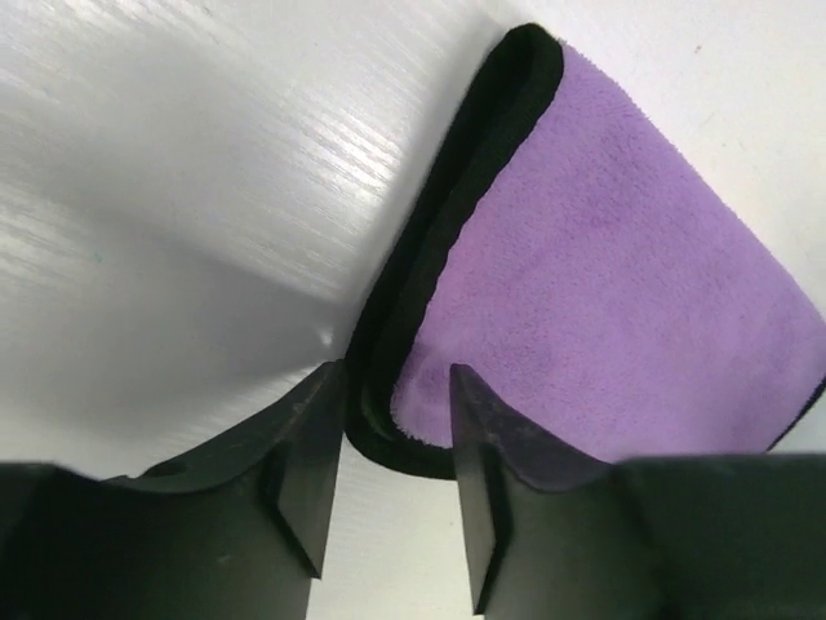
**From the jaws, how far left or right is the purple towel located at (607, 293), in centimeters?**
right by 8.1 cm

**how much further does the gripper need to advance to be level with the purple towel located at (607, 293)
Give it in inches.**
1.8 in

